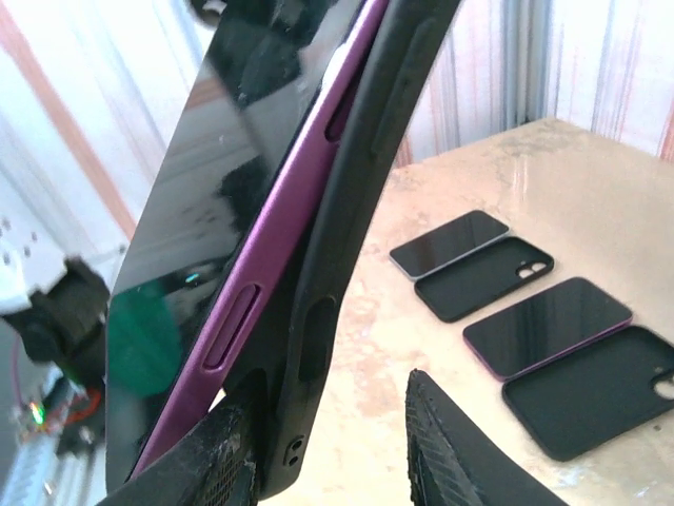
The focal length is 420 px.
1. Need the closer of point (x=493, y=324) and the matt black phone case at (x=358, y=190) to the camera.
The matt black phone case at (x=358, y=190), I think.
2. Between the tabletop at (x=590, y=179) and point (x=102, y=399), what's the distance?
68.3 cm or so.
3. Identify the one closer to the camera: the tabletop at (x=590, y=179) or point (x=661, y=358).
Looks like point (x=661, y=358).
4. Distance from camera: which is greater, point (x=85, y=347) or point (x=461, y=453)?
I'd go with point (x=85, y=347).
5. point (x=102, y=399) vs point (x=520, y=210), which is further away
Point (x=520, y=210) is more distant.
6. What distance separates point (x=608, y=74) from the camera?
Close to 62.0 cm.
